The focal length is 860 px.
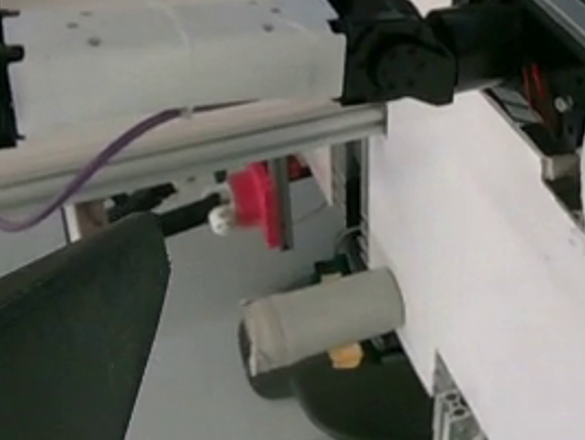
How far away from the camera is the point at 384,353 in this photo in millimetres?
2312

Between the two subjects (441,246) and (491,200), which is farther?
(441,246)

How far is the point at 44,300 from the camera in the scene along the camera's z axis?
0.11 m

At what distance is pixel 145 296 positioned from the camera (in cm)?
14.7

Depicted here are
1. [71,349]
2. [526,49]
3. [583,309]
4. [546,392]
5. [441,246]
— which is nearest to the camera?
[71,349]

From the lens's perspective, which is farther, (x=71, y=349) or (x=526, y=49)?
(x=526, y=49)

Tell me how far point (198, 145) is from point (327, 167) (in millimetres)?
428

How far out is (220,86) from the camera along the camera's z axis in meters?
0.53

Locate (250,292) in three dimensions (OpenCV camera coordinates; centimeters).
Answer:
(-13.8, 25.3, 320.5)

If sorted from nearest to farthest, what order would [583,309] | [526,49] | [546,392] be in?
1. [526,49]
2. [583,309]
3. [546,392]

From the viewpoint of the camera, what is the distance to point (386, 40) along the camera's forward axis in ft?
1.76

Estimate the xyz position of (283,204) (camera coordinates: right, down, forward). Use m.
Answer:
(-0.012, -0.031, 1.658)

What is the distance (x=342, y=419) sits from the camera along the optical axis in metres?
2.00

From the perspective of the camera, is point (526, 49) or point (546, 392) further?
point (546, 392)

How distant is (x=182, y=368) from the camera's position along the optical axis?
3143 mm

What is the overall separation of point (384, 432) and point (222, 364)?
1265 mm

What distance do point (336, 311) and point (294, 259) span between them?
6.984 feet

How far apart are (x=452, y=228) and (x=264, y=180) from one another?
82.1 centimetres

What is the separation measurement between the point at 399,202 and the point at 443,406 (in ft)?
0.76

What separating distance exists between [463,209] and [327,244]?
91.88 inches

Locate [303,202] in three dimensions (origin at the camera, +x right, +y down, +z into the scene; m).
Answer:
(0.025, -0.035, 1.672)

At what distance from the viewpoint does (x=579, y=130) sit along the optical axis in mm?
552

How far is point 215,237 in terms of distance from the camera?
3.02 meters
